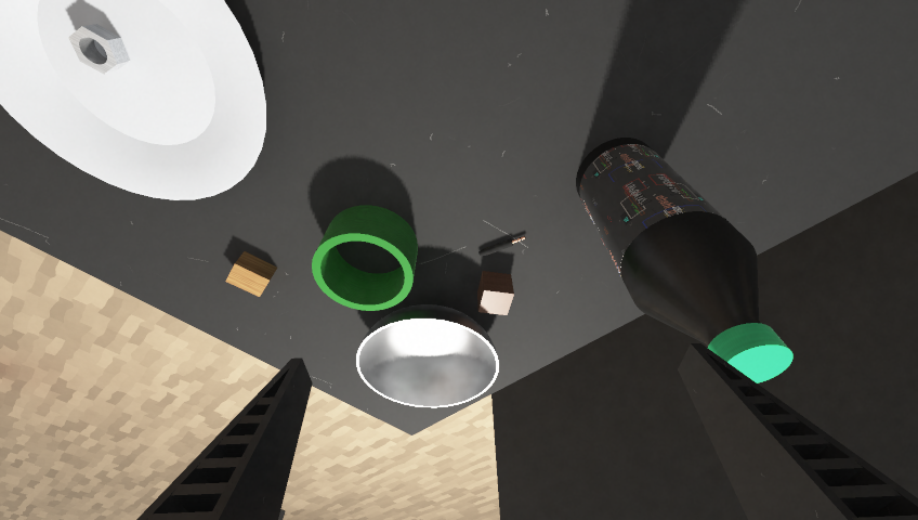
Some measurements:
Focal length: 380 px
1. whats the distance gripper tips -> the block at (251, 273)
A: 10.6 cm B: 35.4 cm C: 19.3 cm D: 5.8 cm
B: 35.4 cm
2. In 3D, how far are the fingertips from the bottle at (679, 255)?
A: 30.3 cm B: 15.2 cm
B: 15.2 cm
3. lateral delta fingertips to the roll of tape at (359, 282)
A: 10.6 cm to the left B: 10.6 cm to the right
A: 10.6 cm to the left
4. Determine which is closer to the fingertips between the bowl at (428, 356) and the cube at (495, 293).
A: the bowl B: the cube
B: the cube
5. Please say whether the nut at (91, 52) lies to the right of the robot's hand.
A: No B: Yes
A: No
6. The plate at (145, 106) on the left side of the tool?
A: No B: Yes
B: Yes
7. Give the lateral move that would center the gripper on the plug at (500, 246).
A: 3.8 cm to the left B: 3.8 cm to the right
B: 3.8 cm to the right
